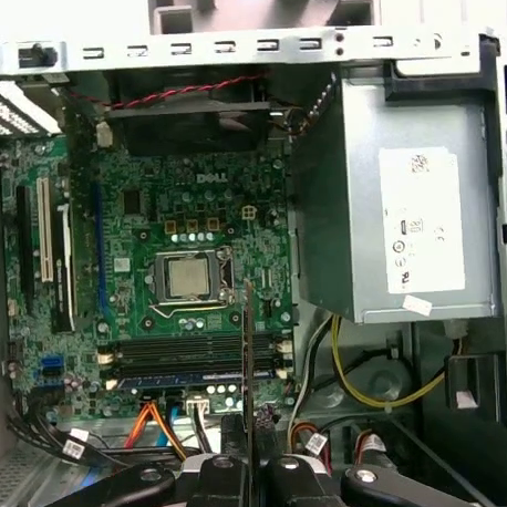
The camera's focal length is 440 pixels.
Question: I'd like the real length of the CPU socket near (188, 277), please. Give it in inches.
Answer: Lengthwise, the CPU socket near (188, 277) comes in at around 2.8 inches.

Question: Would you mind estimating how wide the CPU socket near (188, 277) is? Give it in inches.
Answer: From the image, the width of the CPU socket near (188, 277) is estimated at 1.8 inches.

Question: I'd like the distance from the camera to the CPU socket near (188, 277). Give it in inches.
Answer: From the viewpoint of this photo, the CPU socket near (188, 277) is 14.6 inches away.

